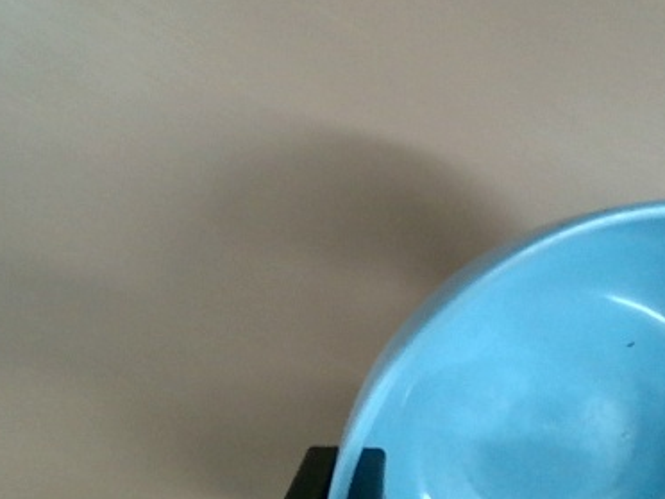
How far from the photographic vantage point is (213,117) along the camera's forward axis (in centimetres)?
21.7

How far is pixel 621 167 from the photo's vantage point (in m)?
0.224

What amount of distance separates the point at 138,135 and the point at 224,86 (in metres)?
0.030

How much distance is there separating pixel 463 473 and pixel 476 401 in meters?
0.021

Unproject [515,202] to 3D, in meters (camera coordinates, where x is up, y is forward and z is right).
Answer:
(0.015, 0.225, 0.061)

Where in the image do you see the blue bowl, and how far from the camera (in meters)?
(646, 428), 0.183 meters

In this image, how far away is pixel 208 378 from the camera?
0.762 ft

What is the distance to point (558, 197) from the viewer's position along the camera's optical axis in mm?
225

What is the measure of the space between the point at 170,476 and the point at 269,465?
3.3cm

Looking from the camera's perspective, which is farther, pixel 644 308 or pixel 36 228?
pixel 36 228

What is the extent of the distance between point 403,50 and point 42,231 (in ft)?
0.412

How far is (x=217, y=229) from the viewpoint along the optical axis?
0.224 meters

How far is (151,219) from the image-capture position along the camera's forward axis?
0.222m

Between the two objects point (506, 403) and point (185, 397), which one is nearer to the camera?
point (506, 403)

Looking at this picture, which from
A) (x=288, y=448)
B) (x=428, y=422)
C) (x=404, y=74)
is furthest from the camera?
(x=288, y=448)

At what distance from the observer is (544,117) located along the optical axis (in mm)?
221

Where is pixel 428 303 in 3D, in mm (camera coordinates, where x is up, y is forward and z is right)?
(-12, 149, 21)

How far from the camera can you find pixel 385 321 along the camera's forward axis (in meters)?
0.231
